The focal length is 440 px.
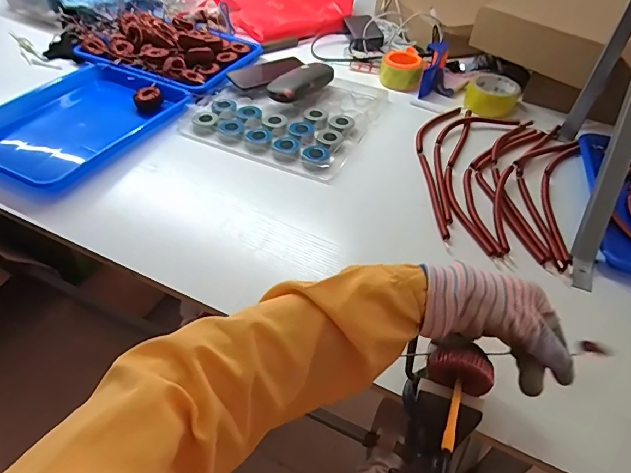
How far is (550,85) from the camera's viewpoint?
847mm

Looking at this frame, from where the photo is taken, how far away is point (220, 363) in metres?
0.283

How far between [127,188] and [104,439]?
1.791 feet

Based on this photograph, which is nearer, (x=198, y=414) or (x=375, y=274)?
(x=198, y=414)

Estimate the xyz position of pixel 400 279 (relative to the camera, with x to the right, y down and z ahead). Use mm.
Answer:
(64, 32, 330)

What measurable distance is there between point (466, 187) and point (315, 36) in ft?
1.936

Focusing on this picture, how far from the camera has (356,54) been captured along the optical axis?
3.261 ft

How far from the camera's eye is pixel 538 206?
65.5 centimetres

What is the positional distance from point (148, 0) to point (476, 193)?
35.15 inches

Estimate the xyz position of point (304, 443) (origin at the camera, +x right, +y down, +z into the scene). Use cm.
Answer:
(-2.9, 52.7, 110.7)

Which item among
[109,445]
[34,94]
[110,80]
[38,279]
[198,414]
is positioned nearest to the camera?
[109,445]

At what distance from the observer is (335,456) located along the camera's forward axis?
3.653ft

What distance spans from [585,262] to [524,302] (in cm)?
29.4

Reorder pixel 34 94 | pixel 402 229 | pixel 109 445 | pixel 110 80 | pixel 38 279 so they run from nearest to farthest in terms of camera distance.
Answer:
pixel 109 445 < pixel 402 229 < pixel 34 94 < pixel 110 80 < pixel 38 279

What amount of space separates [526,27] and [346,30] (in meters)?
0.414

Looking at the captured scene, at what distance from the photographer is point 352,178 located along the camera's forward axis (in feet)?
2.233

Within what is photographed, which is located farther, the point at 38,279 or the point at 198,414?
the point at 38,279

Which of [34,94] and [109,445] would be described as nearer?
[109,445]

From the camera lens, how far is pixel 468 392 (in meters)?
0.355

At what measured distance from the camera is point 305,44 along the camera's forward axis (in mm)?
1019

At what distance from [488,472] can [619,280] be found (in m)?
0.383

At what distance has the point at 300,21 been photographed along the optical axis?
3.468ft

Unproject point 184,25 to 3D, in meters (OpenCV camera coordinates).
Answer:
(-0.279, -0.449, 0.929)
